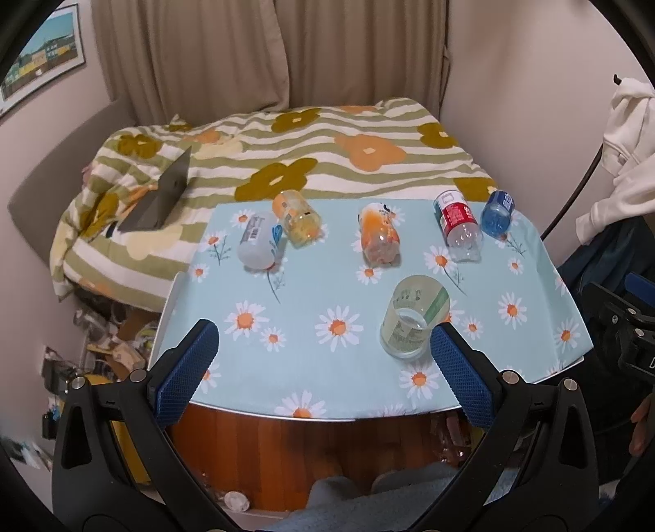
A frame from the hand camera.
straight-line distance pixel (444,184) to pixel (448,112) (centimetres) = 95.4
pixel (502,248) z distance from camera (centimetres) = 40.5
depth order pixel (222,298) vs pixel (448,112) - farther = pixel (448,112)
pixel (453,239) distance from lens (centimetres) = 38.5
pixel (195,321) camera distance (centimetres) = 33.8
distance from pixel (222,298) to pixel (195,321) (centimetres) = 5.8
